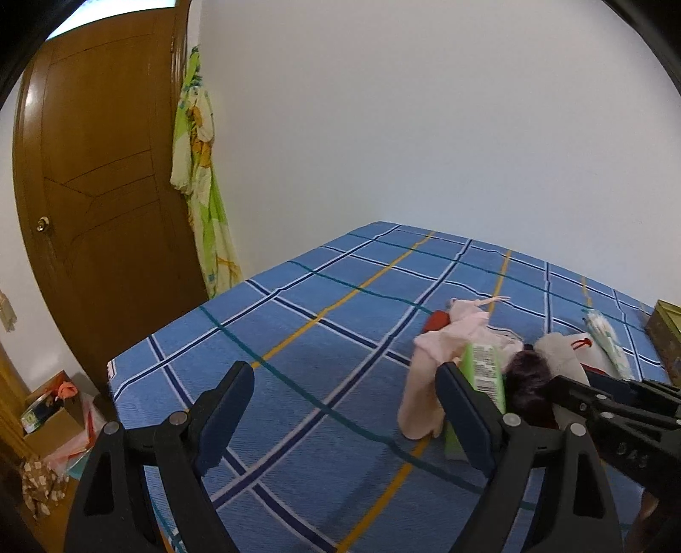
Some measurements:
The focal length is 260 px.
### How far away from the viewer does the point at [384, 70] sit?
Roughly 38.3cm.

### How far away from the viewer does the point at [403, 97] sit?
Roughly 39.6cm.

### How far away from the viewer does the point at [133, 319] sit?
Roughly 87.1cm.

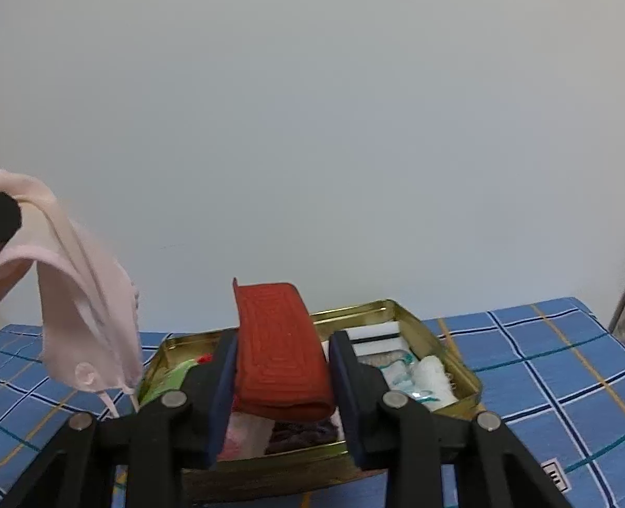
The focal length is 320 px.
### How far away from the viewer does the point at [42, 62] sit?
Roughly 29.5cm.

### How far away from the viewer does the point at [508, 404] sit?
Roughly 21.9cm.

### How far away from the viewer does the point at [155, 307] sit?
Roughly 39.6cm.

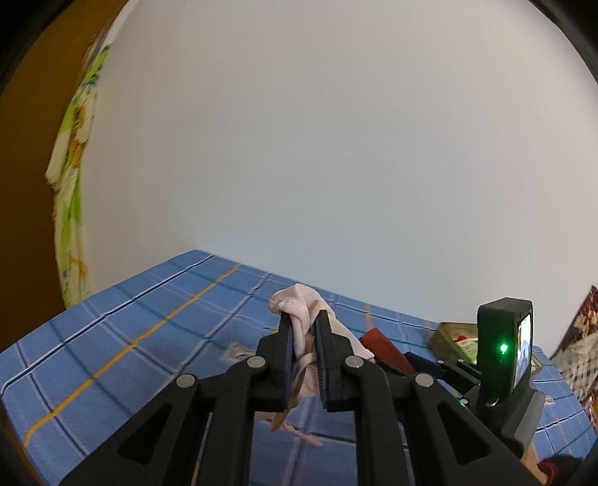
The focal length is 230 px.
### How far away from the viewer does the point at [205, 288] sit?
Roughly 39.9cm.

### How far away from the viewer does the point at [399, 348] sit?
Roughly 36.1cm.

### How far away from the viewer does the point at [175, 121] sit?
Roughly 47.4cm.

